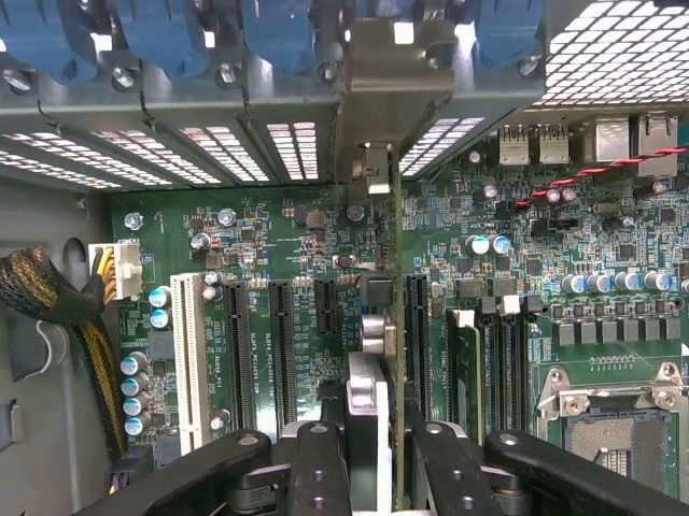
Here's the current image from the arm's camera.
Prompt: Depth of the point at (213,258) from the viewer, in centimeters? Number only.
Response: 19.3

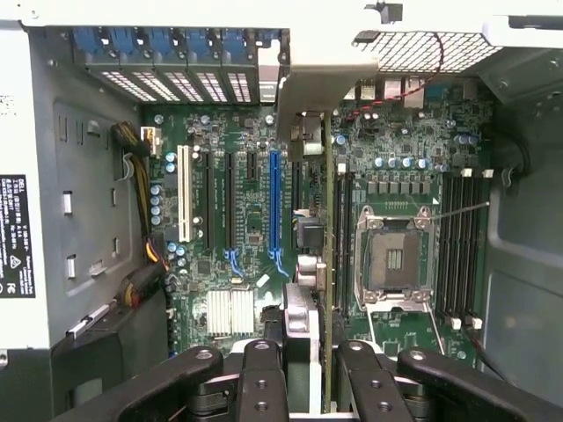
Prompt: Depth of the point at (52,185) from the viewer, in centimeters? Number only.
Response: 18.7

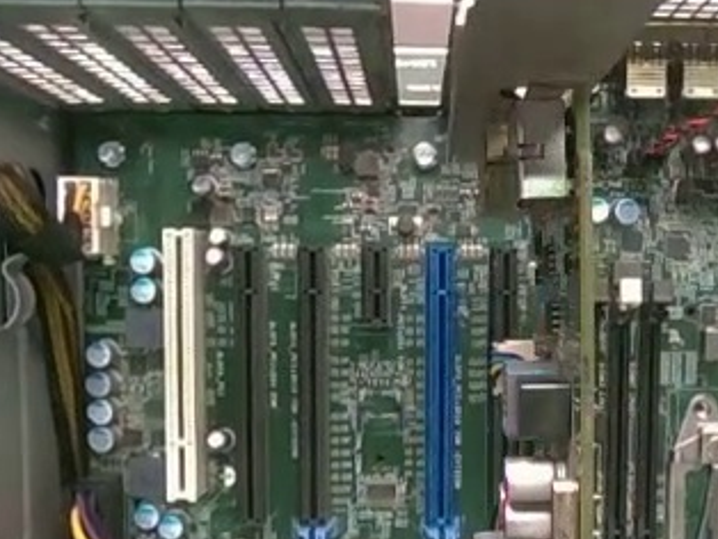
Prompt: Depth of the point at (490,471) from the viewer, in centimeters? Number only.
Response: 29.1

